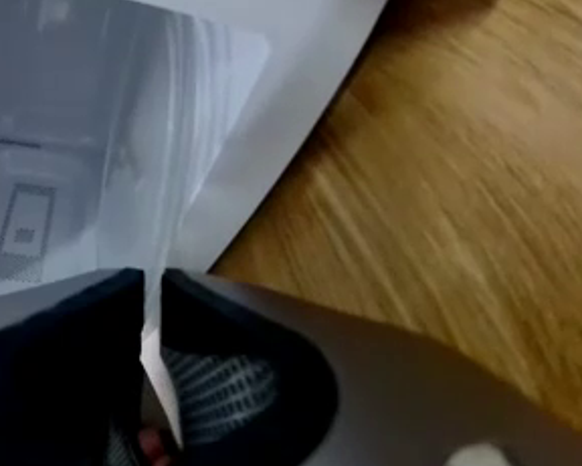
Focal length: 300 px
What's the spatial distance between the point at x=267, y=176 and the point at x=370, y=45? I need it in cm. Leave out the unit.

5.6

Tell me: the point at x=267, y=176 or the point at x=17, y=85, which is nearer the camera?

point at x=267, y=176

What's the camera's distance to the point at x=225, y=178? I need it in cm. Leave out the unit.

11.1

Is the separation between the point at x=338, y=152 and the camera under 4 cm?

No

Next, the distance between the point at x=79, y=204 and the point at x=338, y=152. I need it in cm. Leave out the unit.

31.4

How far does the camera sit from the point at x=370, y=45? I need it in cm. Leave out the unit.

9.4

Tell me: the point at x=199, y=245 or the point at x=79, y=204, which is nearer the camera?

point at x=199, y=245

